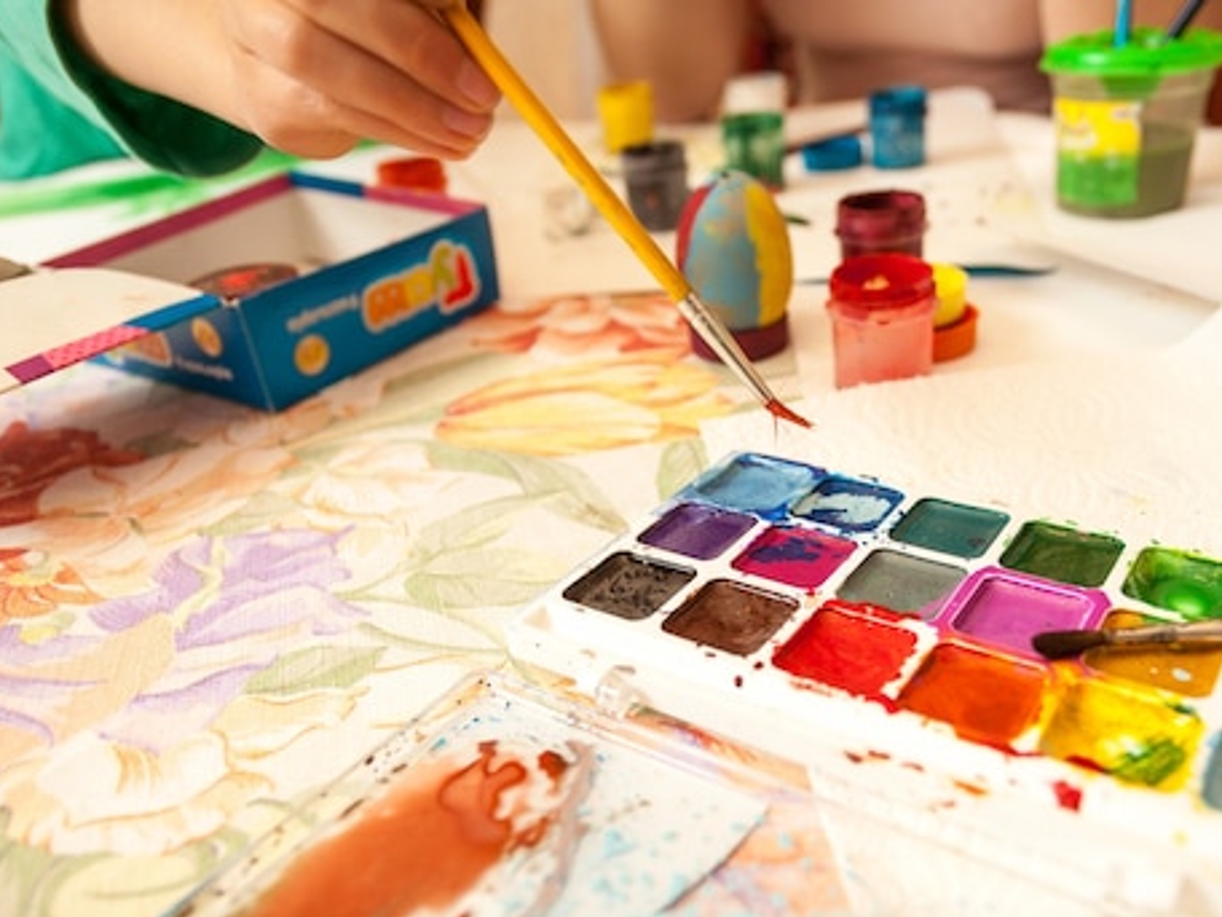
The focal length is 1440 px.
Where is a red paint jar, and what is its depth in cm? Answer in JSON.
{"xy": [880, 317], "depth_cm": 44.6}
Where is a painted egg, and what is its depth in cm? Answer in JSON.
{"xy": [738, 258], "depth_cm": 46.7}
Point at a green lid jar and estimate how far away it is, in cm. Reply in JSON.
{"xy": [1129, 119], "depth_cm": 54.3}
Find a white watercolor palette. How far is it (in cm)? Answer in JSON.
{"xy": [1016, 727], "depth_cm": 31.3}
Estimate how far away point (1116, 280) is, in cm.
52.8
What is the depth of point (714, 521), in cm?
38.3
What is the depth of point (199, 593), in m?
0.384
